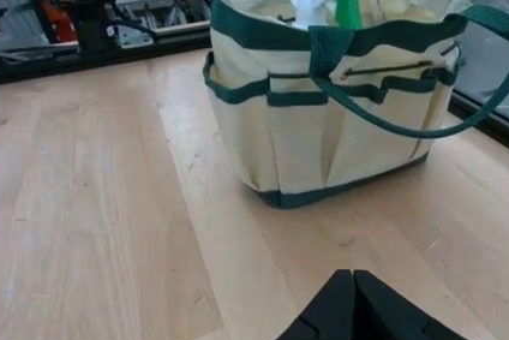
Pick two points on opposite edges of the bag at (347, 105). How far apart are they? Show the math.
Actual span: about 17.7 cm
Opposite edges: (212, 103), (493, 109)
Apparent span = sqrt((493 - 212)^2 + (109 - 103)^2) = 281 px
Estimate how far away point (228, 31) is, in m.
0.234
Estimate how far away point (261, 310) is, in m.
0.243
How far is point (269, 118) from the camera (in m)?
0.255
